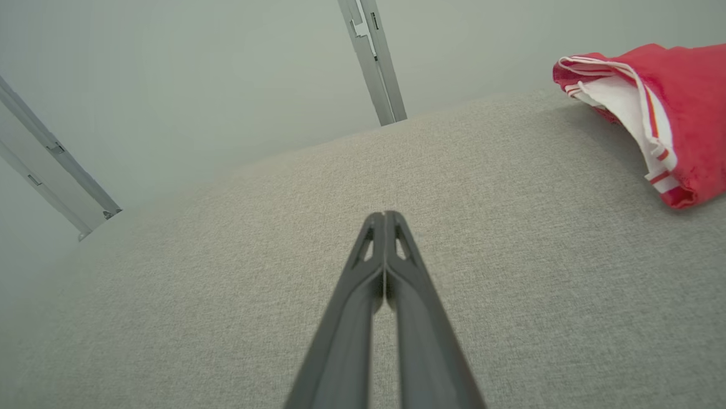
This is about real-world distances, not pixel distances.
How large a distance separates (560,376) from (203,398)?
0.768 ft

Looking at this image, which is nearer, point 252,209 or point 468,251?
point 468,251

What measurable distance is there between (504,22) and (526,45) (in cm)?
6.0

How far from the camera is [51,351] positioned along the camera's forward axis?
32.1 cm

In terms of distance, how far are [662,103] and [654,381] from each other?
181mm

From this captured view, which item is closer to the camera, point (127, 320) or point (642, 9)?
point (127, 320)

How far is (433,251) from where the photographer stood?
238 millimetres

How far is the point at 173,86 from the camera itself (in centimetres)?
70.2

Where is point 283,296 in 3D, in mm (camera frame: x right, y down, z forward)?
(-67, 78, 262)

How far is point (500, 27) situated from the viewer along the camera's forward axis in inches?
21.27

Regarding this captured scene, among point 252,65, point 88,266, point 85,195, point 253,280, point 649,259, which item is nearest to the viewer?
point 649,259

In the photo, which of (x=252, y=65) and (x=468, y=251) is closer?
(x=468, y=251)

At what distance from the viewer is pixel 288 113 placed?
0.699m

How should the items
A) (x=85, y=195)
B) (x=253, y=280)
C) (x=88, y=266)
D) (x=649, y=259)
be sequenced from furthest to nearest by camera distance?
(x=85, y=195), (x=88, y=266), (x=253, y=280), (x=649, y=259)

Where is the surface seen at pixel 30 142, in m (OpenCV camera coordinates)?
(-0.911, -0.169, 0.816)

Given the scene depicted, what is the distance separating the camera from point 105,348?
0.294 meters

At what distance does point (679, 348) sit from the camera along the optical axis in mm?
147

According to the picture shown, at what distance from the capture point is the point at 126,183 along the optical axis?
92.0 centimetres

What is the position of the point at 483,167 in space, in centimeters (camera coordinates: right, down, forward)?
(11.5, -3.5, 29.0)

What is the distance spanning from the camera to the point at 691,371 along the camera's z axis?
0.139 metres

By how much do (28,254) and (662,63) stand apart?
1.229m

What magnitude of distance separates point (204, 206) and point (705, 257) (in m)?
0.518

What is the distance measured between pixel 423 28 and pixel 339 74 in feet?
0.613
